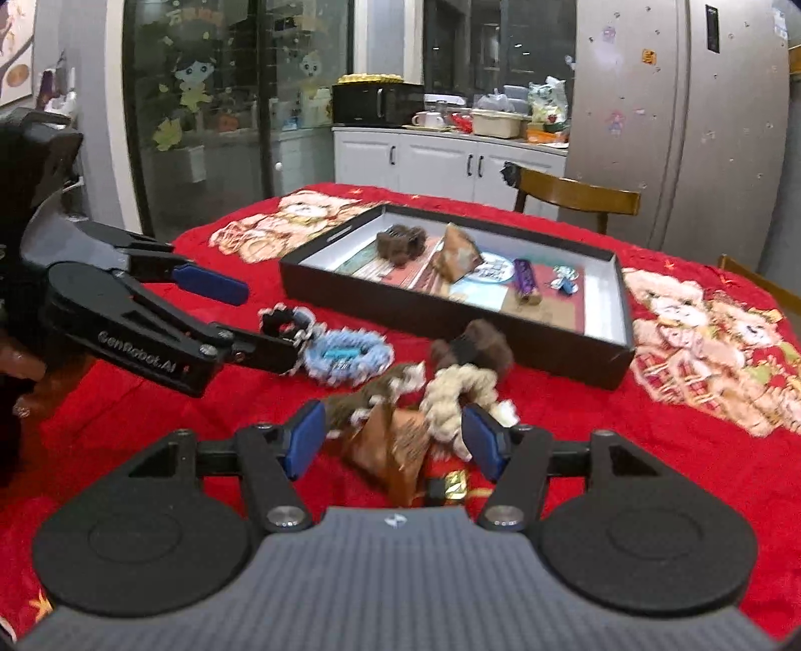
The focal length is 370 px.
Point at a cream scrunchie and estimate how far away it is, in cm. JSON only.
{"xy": [440, 407], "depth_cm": 20.1}
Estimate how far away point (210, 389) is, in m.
0.248
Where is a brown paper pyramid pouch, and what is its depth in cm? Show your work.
Position in the image: (460, 258)
Edges: (436, 267), (471, 238)
Size in the image = sqrt((471 - 436)^2 + (267 - 238)^2) = 45 px
Real size: about 4.9 cm
Depth = focal length * real size / size in the image = 370 * 4.9 / 45 = 40.3 cm
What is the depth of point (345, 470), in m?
0.198
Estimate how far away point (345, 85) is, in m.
1.838
